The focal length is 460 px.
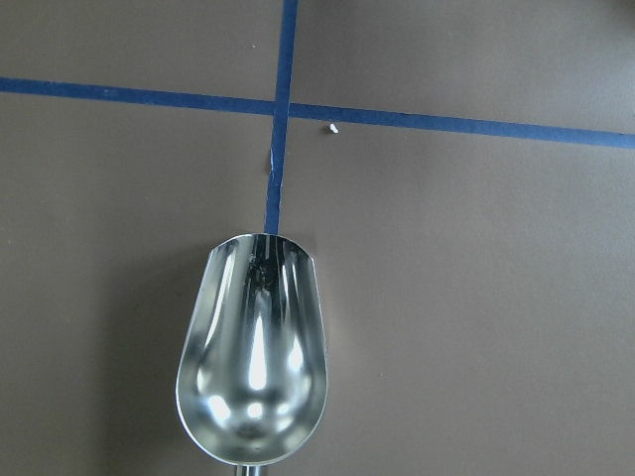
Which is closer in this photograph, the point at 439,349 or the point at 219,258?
the point at 219,258

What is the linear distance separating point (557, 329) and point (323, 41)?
10.72 inches

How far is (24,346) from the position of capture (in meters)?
0.331

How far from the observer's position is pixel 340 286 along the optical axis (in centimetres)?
33.6

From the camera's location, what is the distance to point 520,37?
1.082ft

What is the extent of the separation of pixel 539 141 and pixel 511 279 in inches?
4.04

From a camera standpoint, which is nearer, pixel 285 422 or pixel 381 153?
pixel 285 422

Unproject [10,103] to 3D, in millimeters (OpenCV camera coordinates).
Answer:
(-217, -94, 321)

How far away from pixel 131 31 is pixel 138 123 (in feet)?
0.211

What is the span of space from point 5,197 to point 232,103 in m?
0.175

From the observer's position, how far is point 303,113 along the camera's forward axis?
32.8 cm

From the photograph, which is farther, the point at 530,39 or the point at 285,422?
the point at 530,39

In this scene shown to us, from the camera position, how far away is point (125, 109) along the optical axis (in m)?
0.324

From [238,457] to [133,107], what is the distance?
0.247 metres

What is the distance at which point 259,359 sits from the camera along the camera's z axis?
309 millimetres

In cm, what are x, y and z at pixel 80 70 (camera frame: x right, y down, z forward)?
(-16.7, -11.6, 32.2)

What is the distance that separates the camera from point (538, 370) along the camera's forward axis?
34.4cm

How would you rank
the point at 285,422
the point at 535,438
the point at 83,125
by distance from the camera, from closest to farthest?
the point at 285,422 → the point at 83,125 → the point at 535,438

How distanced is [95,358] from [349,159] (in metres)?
0.234

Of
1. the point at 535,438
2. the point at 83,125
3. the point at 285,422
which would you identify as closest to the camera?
the point at 285,422

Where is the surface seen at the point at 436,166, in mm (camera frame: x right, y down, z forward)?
(85, -51, 333)

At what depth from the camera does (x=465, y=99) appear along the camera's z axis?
331 millimetres

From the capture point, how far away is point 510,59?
33.0 cm
